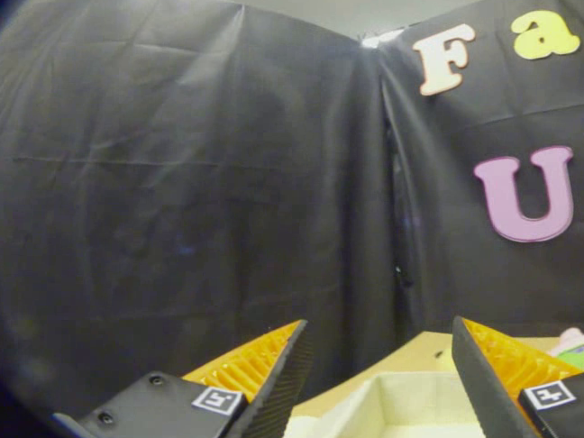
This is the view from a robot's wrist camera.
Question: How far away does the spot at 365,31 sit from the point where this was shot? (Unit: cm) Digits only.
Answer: 131.9

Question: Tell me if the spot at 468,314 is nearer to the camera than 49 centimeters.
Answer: no

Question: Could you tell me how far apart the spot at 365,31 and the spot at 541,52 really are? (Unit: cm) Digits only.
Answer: 101.2

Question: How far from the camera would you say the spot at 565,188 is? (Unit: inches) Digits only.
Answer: 23.3

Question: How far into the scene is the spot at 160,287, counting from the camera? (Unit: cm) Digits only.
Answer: 73.3

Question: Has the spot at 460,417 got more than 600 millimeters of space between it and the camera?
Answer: no

